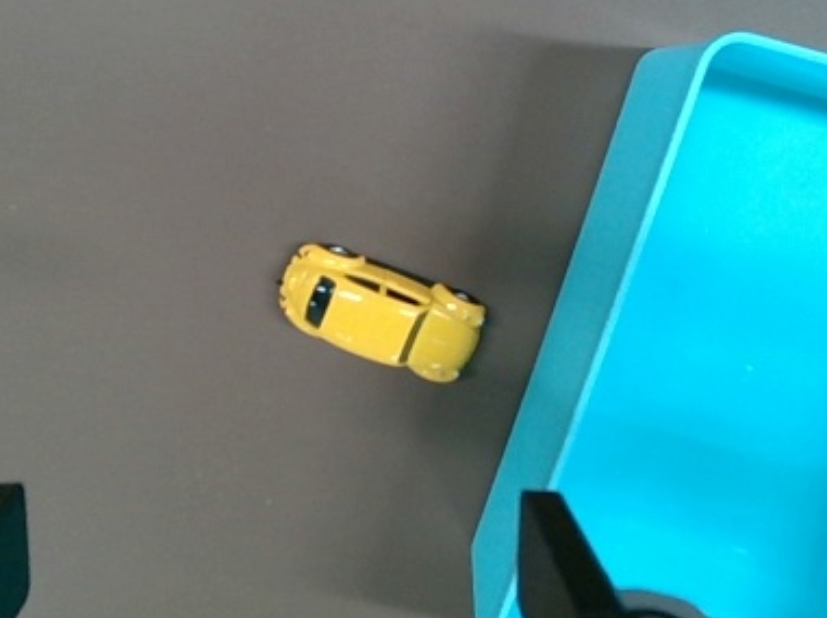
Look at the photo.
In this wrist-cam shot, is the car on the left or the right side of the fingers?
Right.
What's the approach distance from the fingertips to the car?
Approx. 24.7cm.
